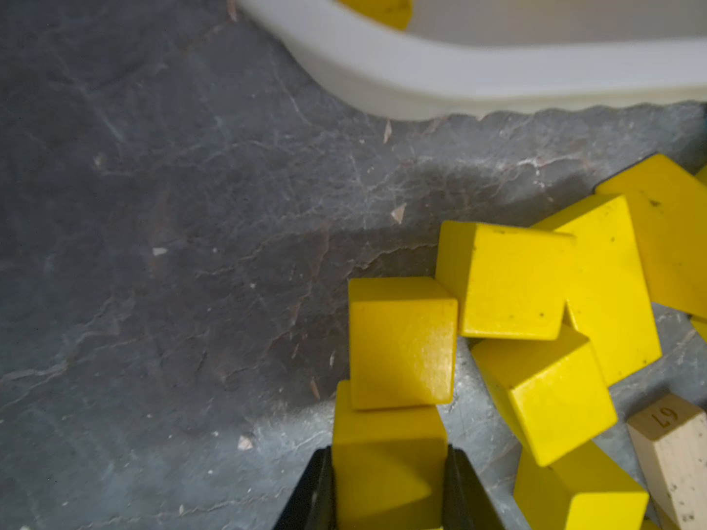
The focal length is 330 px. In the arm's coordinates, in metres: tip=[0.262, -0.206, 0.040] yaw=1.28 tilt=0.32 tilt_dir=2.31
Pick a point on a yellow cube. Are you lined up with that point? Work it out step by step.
Yellow cube: pixel (387, 482)
Spot straight below the gripper: (386, 469)
Offset right in the picture ≈ -0.002 m
Offset up in the picture ≈ 0.007 m, after correcting for the viewing angle (in raw pixels, the point is below the landing spot)
Picture right, in the arm's axes = (cos(yaw), sin(yaw)) = (cos(1.28), sin(1.28)) = (0.287, 0.958)
Picture up, in the arm's axes = (-sin(yaw), cos(yaw)) = (-0.958, 0.287)
Move = offset right × picture right + offset up × picture up = -0.002 × (0.287, 0.958) + 0.007 × (-0.958, 0.287) = (-0.007, 0.000) m
Target = tip + move = (0.262, -0.206) + (-0.007, 0.000) = (0.255, -0.206) m
Length of the move = √((-0.007)² + 0.000²) = 0.007 m
Lined up (within 0.02 m)? 0.007 < 0.02, so yes
